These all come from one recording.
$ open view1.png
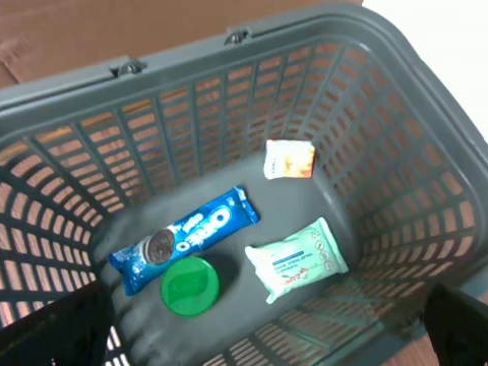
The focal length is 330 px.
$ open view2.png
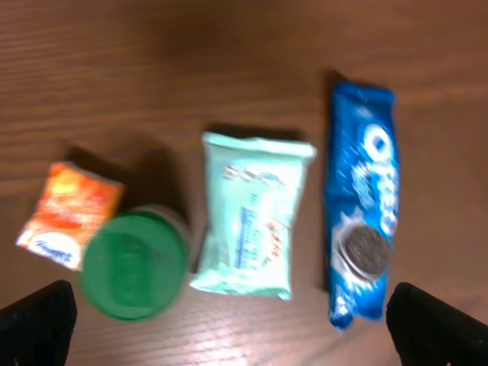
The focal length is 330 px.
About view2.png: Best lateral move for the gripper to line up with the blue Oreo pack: right.
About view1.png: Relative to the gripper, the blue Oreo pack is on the left.
